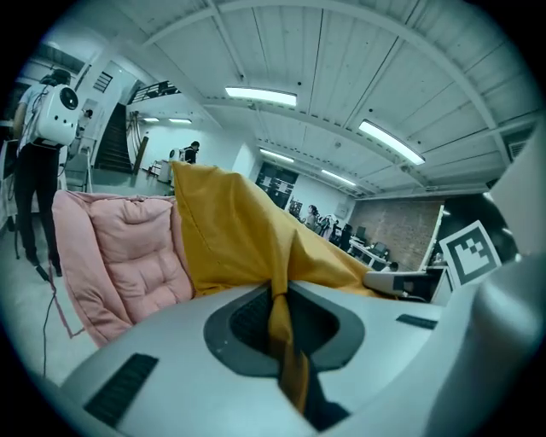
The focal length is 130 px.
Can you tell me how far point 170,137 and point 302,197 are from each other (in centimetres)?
536.4

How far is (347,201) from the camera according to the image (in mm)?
4558

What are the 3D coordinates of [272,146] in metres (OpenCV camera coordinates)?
(-0.084, -2.429, 4.033)

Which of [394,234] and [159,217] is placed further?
[394,234]

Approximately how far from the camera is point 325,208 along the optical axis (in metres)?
4.63

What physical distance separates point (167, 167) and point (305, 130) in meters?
4.33

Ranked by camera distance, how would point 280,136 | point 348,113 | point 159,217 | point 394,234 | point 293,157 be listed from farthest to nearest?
point 293,157, point 280,136, point 394,234, point 348,113, point 159,217

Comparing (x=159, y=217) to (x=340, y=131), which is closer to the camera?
(x=159, y=217)

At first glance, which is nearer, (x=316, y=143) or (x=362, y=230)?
(x=316, y=143)

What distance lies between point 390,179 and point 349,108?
8.284 ft

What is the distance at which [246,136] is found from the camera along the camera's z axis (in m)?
3.45

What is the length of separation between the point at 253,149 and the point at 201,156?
1762 mm

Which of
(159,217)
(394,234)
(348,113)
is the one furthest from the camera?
(394,234)

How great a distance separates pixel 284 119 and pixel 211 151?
238.6 cm

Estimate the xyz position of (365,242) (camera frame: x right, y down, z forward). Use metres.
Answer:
(2.908, 0.798, 3.619)

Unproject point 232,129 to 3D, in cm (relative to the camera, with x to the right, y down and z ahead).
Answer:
(-131.6, -275.0, 342.4)

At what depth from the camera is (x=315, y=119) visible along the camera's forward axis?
6.728 feet

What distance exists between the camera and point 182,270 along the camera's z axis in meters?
0.52

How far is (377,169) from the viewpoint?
9.201 feet

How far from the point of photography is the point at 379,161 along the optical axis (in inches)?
96.55

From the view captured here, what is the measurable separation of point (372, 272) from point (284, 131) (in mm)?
3751

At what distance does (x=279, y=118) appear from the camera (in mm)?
2515

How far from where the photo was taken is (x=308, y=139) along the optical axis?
9.891 feet
